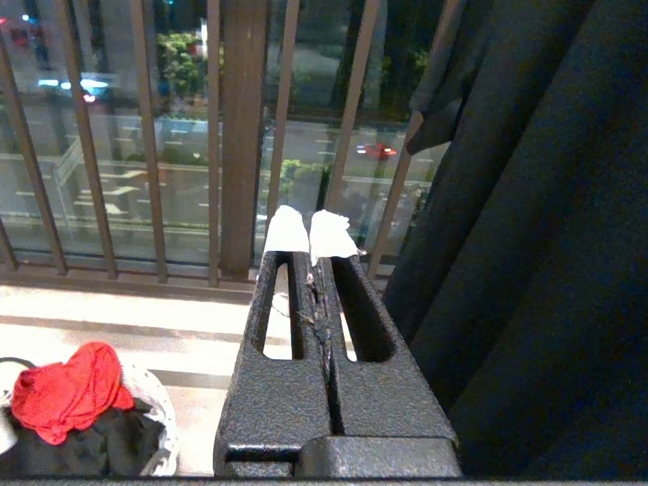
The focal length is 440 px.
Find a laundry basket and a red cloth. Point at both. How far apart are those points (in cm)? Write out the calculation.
Laundry basket: at (140, 382), depth ≈ 90.0 cm
Red cloth: at (64, 394), depth ≈ 83.1 cm
Gap in the image plane ≈ 12.5 cm
Depth gap = 90.0 − 83.1 = 6.9 cm
Straight-line distance = √(gap in the image plane² + depth gap²) = √(12.5² + 6.9²) = 14.3 cm
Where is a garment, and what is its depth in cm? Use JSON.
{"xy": [107, 450], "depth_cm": 79.7}
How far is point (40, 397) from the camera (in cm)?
82.6
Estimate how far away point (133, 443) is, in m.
0.798
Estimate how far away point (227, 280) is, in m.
1.165
